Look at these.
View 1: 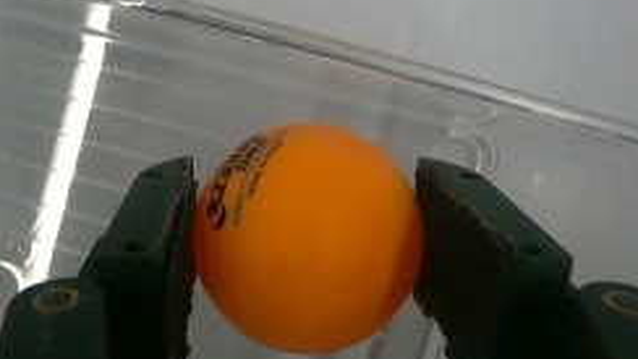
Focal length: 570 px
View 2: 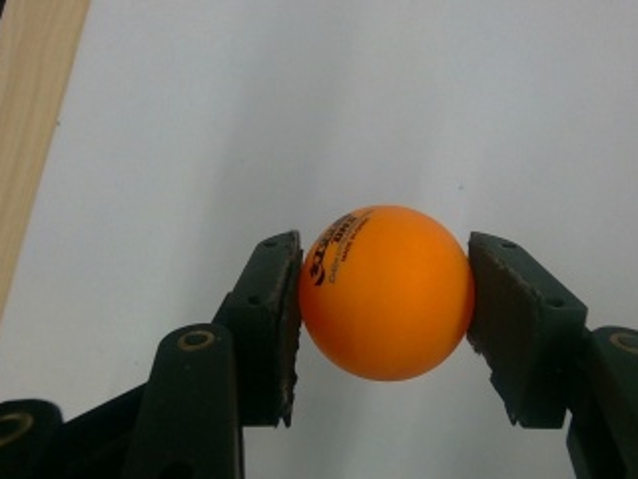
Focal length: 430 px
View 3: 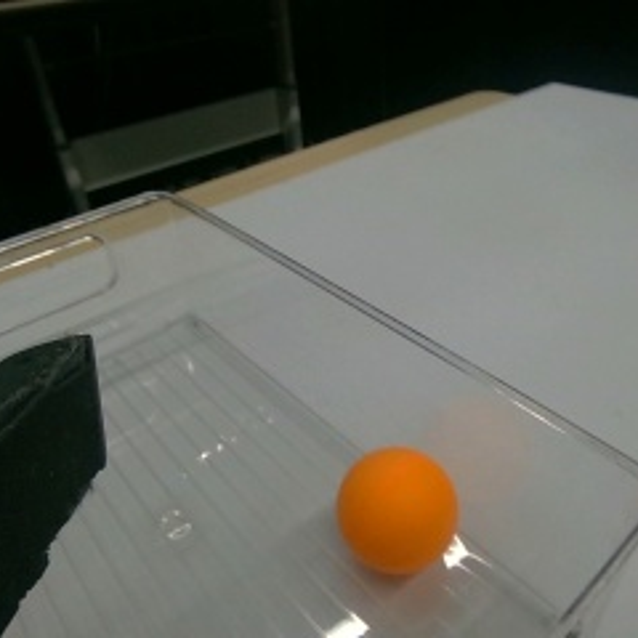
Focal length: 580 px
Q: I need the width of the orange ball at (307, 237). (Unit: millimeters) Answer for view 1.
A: 34 millimeters
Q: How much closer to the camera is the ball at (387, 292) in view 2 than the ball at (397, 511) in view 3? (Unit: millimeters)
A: 106 millimeters
